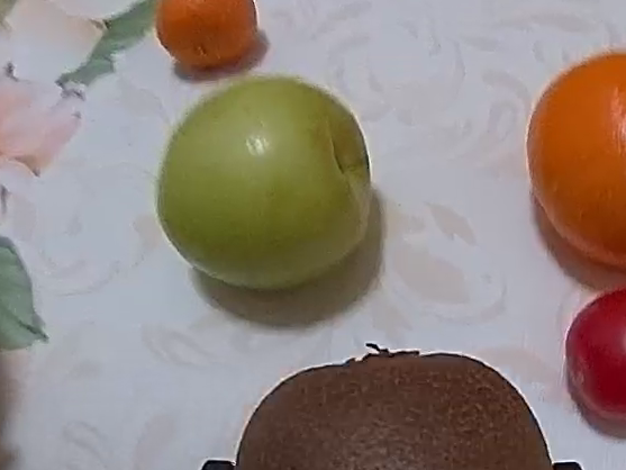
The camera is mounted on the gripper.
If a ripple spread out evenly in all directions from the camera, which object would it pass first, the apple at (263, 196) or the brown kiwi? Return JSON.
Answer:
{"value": "the brown kiwi"}
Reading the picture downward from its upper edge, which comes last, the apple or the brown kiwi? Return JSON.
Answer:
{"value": "the brown kiwi"}
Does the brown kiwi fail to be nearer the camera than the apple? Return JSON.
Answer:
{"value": "no"}
